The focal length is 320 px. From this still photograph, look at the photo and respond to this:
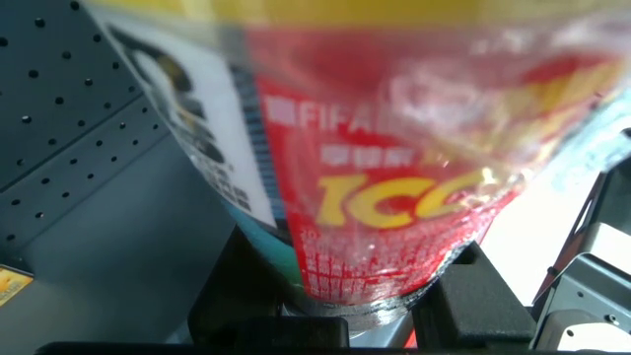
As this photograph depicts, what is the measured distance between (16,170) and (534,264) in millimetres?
545

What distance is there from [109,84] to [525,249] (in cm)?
50.1

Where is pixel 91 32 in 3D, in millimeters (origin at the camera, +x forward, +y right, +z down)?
(237, -166, -111)

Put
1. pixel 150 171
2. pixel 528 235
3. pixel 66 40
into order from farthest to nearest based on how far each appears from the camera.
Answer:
pixel 528 235 → pixel 150 171 → pixel 66 40

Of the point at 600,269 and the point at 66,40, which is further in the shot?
the point at 600,269

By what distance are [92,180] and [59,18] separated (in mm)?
133

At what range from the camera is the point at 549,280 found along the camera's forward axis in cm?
39.3

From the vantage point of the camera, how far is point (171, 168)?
30.9 cm

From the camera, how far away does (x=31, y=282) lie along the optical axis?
251 mm

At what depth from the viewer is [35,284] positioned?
25.0 cm

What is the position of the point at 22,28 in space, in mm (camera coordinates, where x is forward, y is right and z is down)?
(205, -187, -99)

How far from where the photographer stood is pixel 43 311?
0.239 metres

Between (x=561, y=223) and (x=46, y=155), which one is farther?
(x=561, y=223)

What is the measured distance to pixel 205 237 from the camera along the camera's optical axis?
272 mm

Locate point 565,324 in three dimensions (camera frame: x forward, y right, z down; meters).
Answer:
(0.346, 0.270, 0.154)

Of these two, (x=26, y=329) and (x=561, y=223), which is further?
(x=561, y=223)

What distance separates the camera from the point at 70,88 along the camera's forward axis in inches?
9.54

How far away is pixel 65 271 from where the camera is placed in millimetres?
254

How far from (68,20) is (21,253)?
188 mm

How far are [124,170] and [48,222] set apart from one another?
7.3 cm

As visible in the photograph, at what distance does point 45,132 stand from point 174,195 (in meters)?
0.104

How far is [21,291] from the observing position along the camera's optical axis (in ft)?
0.812

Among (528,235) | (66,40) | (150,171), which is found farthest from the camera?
(528,235)
